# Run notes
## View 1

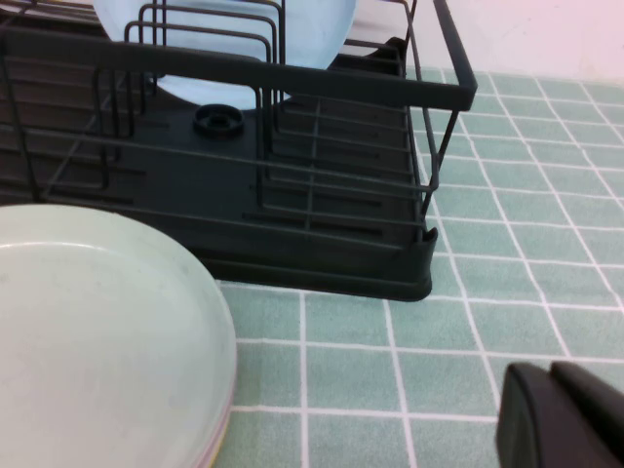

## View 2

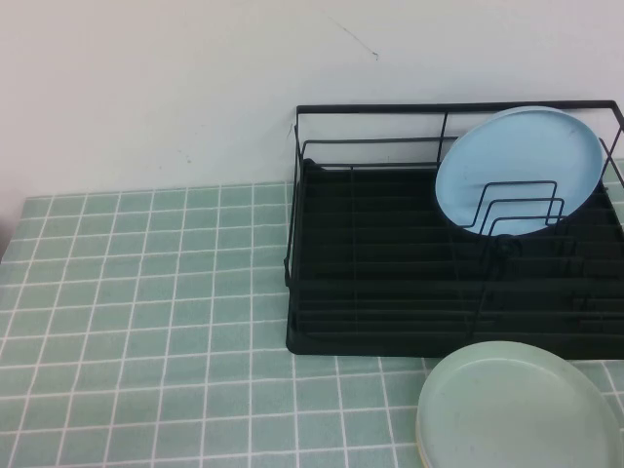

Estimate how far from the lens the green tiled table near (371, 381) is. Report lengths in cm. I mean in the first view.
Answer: 26.7
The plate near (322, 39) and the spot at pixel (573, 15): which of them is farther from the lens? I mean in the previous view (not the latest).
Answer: spot at pixel (573, 15)
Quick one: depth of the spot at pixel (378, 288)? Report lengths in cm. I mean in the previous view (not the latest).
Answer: 30.5
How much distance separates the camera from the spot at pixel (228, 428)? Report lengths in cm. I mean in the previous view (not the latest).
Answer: 24.1
